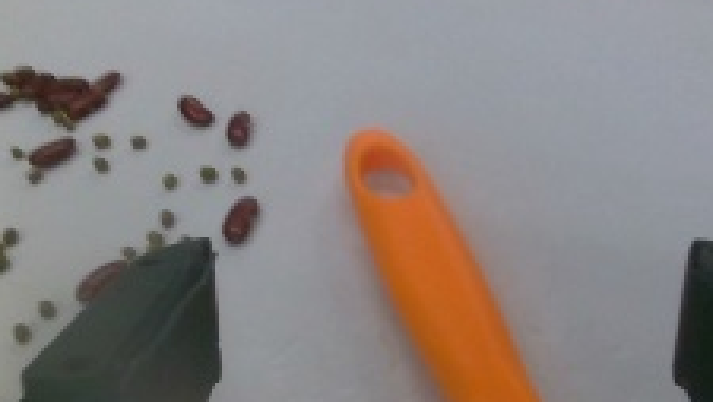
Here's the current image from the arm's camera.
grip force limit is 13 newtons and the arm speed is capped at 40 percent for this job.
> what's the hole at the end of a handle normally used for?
it's normally used for hanging the tool on a hook.
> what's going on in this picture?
an orange handle with a hole in its end lies between two dark gripper fingers, with red beans and small green beans scattered to the left on a pale surface.
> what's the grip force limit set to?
13 newtons
> The point at (x=270, y=197) is how far from the camera (millimeters)?
218 mm.
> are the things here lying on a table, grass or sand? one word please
table
